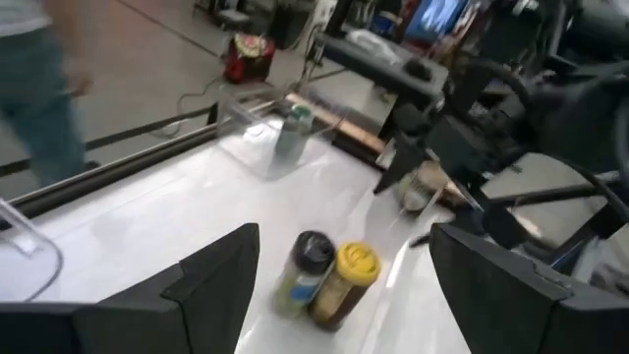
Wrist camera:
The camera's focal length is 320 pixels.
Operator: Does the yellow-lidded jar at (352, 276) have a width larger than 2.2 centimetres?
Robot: yes
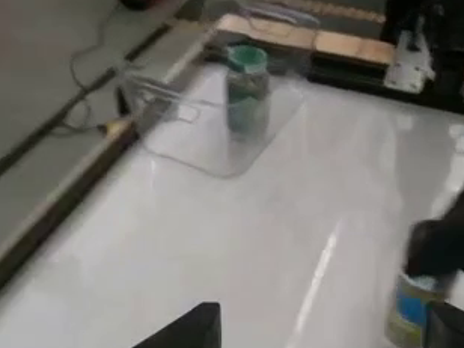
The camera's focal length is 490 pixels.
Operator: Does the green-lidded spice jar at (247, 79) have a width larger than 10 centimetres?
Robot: no
